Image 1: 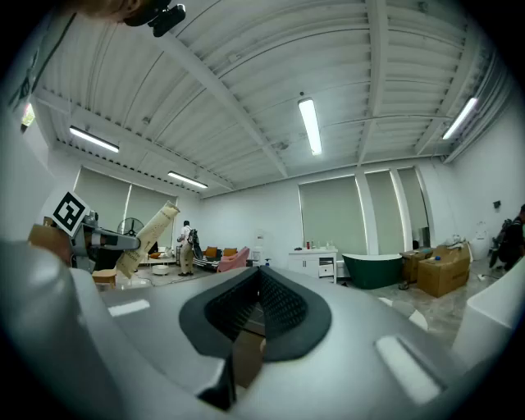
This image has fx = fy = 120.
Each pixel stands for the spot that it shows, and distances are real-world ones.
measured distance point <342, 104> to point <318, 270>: 12.0 feet
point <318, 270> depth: 9.0 feet
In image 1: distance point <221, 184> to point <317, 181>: 11.4 feet
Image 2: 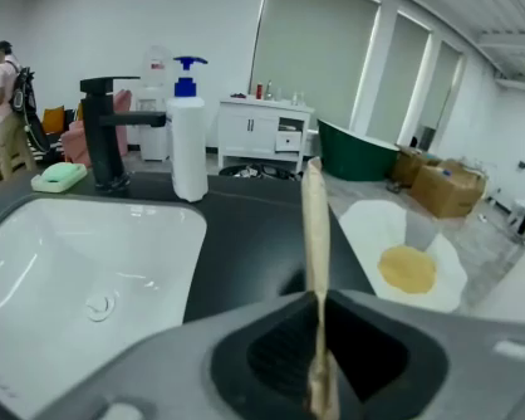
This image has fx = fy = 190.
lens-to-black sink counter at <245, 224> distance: 1.0 feet
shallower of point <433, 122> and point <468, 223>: Point <468, 223>
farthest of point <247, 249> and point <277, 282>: Point <247, 249>
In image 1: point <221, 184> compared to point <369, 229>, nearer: Point <369, 229>
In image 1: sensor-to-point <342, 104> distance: 5.5 feet
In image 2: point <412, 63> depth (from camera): 7.4 feet
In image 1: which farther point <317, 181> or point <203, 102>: Point <317, 181>
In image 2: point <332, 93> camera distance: 9.1 feet
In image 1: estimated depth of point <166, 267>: 11.1 feet
